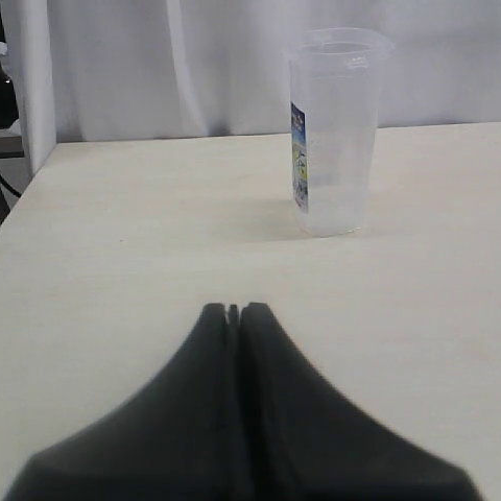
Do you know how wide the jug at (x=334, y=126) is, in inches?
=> 2.8 inches
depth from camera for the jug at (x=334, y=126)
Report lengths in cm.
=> 41.5 centimeters
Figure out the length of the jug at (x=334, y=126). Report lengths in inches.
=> 7.2 inches
